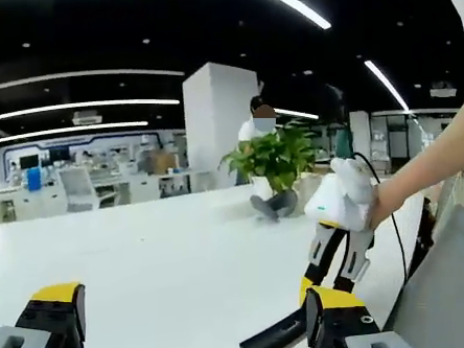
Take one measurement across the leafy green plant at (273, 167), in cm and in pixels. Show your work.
Actual size ~ 21.9 cm
Opposite edges: (261, 135), (282, 190)
Size in pixels = sqrt((282 - 261)**2 + (190 - 135)**2) = 59 px
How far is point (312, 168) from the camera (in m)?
0.784
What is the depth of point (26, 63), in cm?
208.0
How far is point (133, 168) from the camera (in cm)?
335.8
